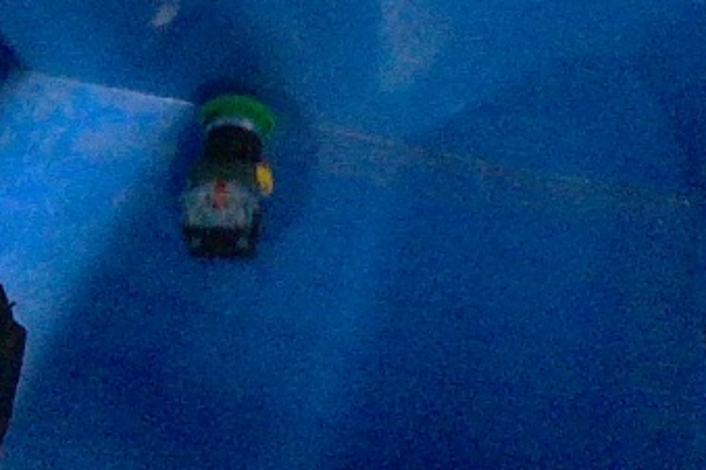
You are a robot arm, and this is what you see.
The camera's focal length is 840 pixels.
Can you confirm the blue container at (584, 96) lies to the right of the end effector? Answer yes or no.
yes
How far is the blue container at (584, 96) beyond where the jaws currently end, along the gripper axis, in cm? No need to be exact.
25 centimetres
